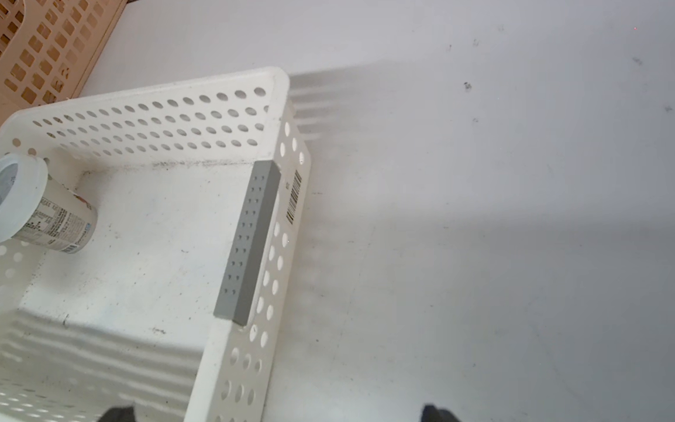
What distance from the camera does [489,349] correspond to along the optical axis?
22.2 cm

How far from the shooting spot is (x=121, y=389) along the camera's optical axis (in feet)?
0.850

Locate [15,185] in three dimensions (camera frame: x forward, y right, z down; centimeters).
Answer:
(27.6, -25.9, -1.9)

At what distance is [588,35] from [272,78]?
210mm

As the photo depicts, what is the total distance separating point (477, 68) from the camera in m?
0.304

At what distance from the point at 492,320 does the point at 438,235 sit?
0.173 ft

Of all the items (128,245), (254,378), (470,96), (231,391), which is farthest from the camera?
(128,245)

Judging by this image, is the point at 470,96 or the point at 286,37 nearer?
the point at 470,96

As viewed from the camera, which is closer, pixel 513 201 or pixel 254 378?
pixel 254 378

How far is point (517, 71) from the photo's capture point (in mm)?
294

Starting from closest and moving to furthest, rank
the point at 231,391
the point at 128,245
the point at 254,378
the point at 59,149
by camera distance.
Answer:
the point at 231,391 → the point at 254,378 → the point at 128,245 → the point at 59,149

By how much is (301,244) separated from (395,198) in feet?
0.229

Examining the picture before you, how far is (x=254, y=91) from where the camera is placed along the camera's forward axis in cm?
26.2

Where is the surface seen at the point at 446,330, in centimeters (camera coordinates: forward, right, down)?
(23.0, 5.7, 6.1)

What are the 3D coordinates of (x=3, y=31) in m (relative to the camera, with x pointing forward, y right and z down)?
(0.435, -0.428, -0.215)

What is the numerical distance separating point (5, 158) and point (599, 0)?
0.462 metres

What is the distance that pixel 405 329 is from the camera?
23.5 centimetres

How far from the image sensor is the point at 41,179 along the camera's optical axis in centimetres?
28.5

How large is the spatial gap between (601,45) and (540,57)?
0.108 feet

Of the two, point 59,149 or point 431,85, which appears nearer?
point 431,85

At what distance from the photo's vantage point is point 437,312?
0.236 meters

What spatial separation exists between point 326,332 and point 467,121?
0.530ft

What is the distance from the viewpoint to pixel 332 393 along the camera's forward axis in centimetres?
22.9
